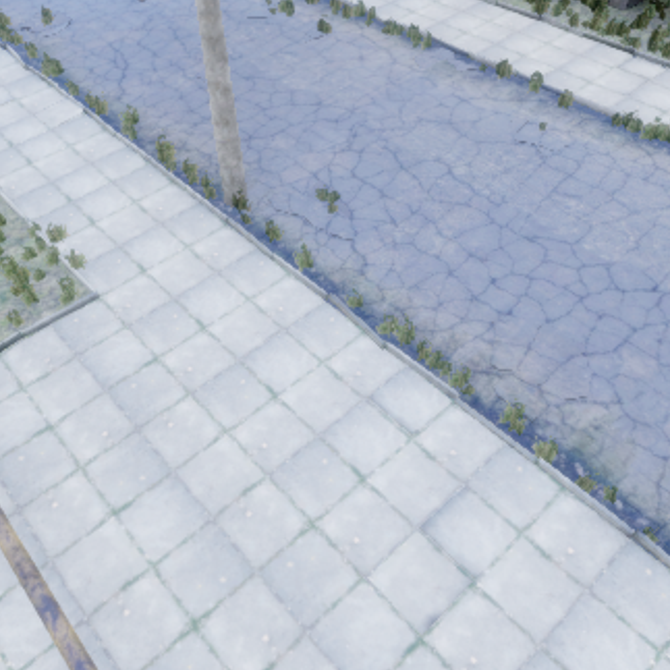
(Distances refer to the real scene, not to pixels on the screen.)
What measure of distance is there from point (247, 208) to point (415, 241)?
3566 millimetres

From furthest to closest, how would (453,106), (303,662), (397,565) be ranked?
(453,106) → (397,565) → (303,662)

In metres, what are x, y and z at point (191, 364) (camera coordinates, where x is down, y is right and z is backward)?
(0.47, -2.44, -11.16)

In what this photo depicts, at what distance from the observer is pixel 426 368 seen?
11093 mm

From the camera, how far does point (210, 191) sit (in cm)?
1395

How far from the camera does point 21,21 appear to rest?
1994cm

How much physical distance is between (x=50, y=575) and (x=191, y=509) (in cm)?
202

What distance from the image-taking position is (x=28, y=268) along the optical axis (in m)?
12.7

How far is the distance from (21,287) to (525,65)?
1364 centimetres

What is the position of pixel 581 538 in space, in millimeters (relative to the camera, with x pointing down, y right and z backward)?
(2707, 3292, -9232)

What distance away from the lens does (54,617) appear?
4100 millimetres

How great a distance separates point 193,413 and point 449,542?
4.30 m

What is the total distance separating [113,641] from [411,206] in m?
9.58

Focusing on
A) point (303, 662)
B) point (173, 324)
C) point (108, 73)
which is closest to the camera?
point (303, 662)

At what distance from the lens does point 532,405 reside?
10593 mm

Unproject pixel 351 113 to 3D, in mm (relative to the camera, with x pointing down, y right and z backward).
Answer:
(-5491, 387, -16180)

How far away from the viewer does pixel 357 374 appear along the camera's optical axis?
11010mm

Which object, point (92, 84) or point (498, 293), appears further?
point (92, 84)

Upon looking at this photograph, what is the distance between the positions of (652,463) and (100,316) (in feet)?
30.6

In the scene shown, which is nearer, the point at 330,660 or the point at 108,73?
the point at 330,660

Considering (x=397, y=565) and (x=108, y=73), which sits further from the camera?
(x=108, y=73)

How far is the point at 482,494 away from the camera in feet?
31.6

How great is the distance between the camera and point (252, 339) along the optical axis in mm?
11487
